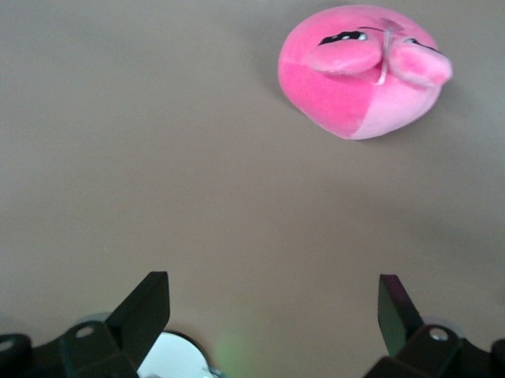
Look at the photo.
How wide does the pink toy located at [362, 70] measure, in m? 0.145 meters
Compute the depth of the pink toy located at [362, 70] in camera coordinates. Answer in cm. 28.4 centimeters
